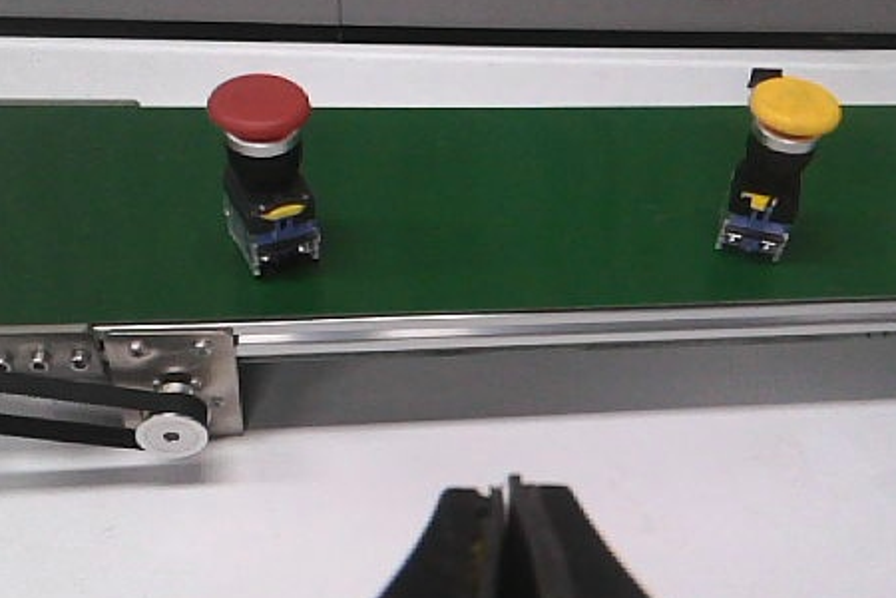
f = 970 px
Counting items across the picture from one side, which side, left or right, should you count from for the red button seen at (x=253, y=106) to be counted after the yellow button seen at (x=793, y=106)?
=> right
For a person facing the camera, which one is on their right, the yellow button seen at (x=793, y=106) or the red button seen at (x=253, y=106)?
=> the red button
